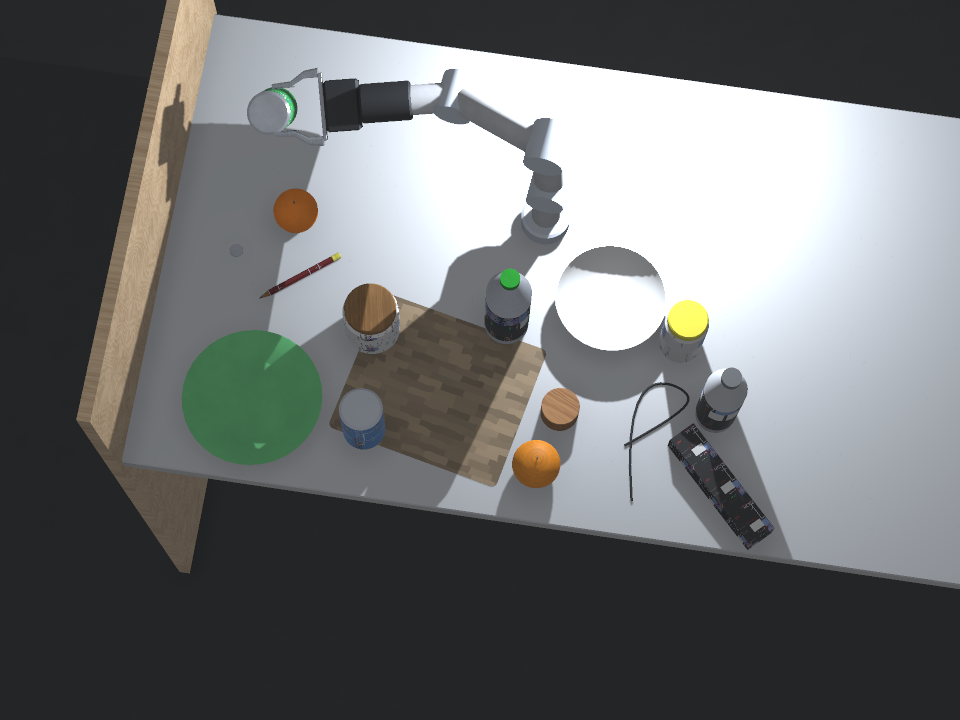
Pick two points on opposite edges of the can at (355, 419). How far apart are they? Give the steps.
Actual size ≈ 6.3 cm
Edge pixels: (341, 421), (383, 416)
Size in the image = √((383 - 341)² + (421 - 416)²) = 42 px
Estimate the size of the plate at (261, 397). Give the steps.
Actual size ≈ 21.6 cm
Edge pixels: (182, 397), (321, 397)
Size in the image = 321 - 182 = 139 px
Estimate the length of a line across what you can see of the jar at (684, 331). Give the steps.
Actual size ≈ 6.5 cm
Edge pixels: (663, 324), (704, 338)
Size in the image = √((704 - 663)² + (338 - 324)²) = 43 px
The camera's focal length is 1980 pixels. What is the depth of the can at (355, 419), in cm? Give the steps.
Depth = focal length × actual size / size in the image = 1980 × 6.3 / 42 = 297.0 cm
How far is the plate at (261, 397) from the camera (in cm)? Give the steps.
Depth = focal length × actual size / size in the image = 1980 × 21.6 / 139 = 307.7 cm
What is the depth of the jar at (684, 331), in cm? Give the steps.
Depth = focal length × actual size / size in the image = 1980 × 6.5 / 43 = 299.3 cm
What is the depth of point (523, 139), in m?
2.915
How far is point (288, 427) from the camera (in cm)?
308.2
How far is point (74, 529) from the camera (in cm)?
390.1
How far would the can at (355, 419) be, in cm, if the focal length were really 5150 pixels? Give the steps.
Depth = focal length × actual size / size in the image = 5150 × 6.3 / 42 = 772.5 cm
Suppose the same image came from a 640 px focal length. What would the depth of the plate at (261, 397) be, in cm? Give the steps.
Depth = focal length × actual size / size in the image = 640 × 21.6 / 139 = 99.5 cm
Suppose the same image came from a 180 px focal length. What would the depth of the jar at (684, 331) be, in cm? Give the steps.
Depth = focal length × actual size / size in the image = 180 × 6.5 / 43 = 27.2 cm
